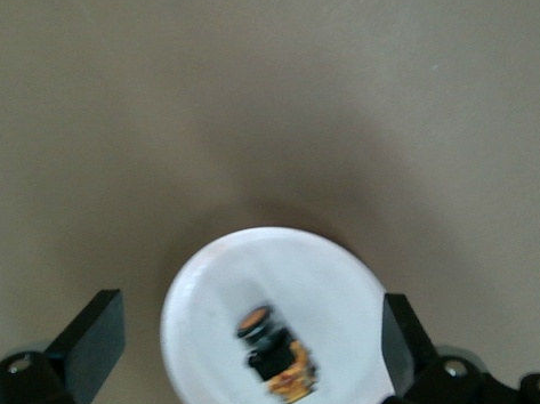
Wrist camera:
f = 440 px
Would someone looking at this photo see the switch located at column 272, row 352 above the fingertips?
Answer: No
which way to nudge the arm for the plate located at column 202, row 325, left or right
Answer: Left
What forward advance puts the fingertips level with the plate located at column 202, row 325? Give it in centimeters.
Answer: About 18.5 centimeters
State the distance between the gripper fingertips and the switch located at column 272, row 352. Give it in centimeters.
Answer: About 18.7 centimeters
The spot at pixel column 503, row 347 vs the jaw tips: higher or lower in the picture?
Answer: Lower
